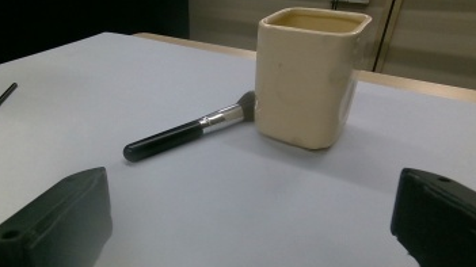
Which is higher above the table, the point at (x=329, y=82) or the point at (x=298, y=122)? The point at (x=329, y=82).
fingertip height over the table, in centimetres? Approx. 9.4 cm.
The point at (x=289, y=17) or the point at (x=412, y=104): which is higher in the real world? The point at (x=289, y=17).
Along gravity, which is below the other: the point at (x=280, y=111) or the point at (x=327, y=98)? The point at (x=280, y=111).
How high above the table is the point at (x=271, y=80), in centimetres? Approx. 6.5 cm.
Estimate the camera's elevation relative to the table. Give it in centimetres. Approx. 16.8 cm.
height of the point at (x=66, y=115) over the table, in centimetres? Approx. 0.0 cm.
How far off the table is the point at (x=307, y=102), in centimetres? Approx. 5.2 cm.
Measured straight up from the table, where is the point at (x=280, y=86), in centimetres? Approx. 6.1 cm.
